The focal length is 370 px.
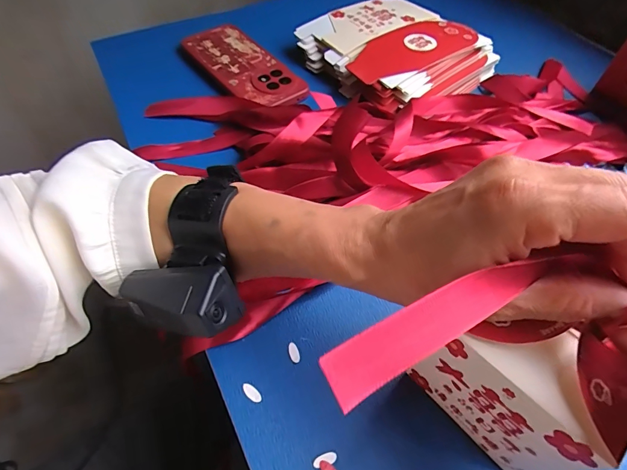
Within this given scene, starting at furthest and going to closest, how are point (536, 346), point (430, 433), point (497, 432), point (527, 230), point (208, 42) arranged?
point (208, 42) → point (430, 433) → point (497, 432) → point (536, 346) → point (527, 230)

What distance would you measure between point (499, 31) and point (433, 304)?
25.15 inches

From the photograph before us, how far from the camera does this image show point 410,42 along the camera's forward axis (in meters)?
0.41

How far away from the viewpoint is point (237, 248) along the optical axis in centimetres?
20.3

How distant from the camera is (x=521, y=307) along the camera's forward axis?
14.6cm

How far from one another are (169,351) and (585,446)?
3.332 feet

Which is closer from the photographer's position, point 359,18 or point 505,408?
point 505,408

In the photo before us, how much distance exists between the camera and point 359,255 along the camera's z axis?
0.17 m

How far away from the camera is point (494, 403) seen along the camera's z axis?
0.571ft

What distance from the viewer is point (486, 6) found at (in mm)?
585

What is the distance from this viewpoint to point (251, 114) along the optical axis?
36.0 cm

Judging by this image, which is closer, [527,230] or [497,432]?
[527,230]

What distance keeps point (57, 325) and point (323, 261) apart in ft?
0.59

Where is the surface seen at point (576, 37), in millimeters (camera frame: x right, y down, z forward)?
(399, -300, 544)

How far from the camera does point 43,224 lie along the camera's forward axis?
0.21 meters

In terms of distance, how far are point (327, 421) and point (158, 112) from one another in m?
0.33

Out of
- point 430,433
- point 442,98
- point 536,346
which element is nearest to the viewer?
point 536,346

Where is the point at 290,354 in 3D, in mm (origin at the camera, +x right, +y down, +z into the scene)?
(-15, 78, 239)

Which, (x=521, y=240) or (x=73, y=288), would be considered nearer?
(x=521, y=240)

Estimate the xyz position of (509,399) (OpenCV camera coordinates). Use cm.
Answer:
(8.8, 7.3, 16.2)

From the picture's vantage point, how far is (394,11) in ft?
1.49

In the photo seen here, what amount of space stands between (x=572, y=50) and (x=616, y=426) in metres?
0.62

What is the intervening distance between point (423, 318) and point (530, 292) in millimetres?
51
